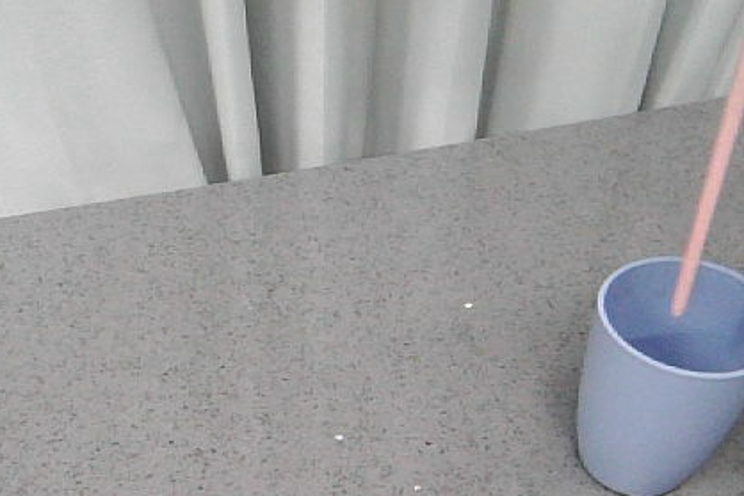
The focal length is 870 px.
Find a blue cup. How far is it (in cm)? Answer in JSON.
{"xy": [668, 384], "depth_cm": 36.9}
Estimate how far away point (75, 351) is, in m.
0.532
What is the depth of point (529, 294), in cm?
55.7
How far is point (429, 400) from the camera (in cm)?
49.7
